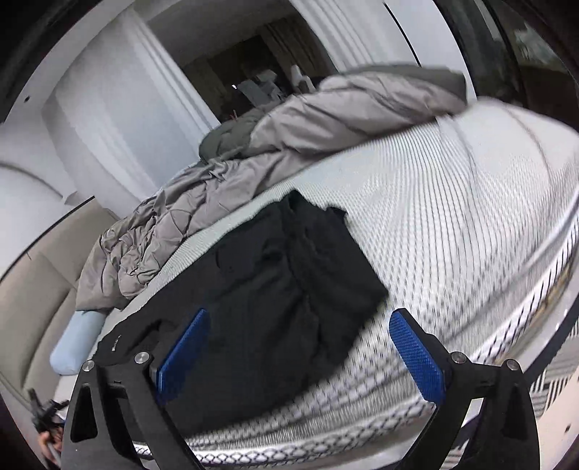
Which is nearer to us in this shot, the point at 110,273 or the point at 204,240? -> The point at 204,240 is closest.
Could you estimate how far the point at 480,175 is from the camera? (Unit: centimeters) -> The point at 480,175 sits about 21.0 cm away.
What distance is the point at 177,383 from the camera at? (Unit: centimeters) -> 6.5 cm or so.
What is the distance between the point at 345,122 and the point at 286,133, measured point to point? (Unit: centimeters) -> Estimated: 19.0 cm.
